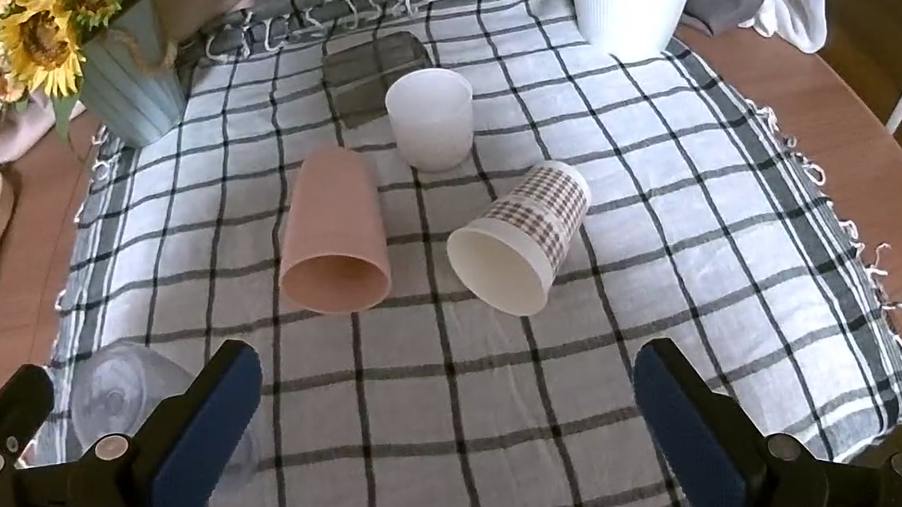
Q: Rejecting the object shown lower in the frame, which of the potted plant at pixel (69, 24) or the white cup at pixel (428, 103) would be chosen?
A) the white cup B) the potted plant
A: B)
Q: After a horizontal flip (left swapped with right), which half of the image would the potted plant be in, left or right?
A) left B) right
A: B)
Q: To slide the potted plant away from the patterned paper cup at pixel (508, 255), which way should I push it, right or left, from the camera's view?
A) right B) left
A: B)
Q: If the picture loses rows of pixels from its bottom, does the white cup at pixel (428, 103) outlast the patterned paper cup at pixel (508, 255)?
A) no B) yes
A: B)
Q: If the photo is revealed on screen with an upward wipe, which of the potted plant or the patterned paper cup at pixel (508, 255) shows up first?
A) the potted plant B) the patterned paper cup
A: B)
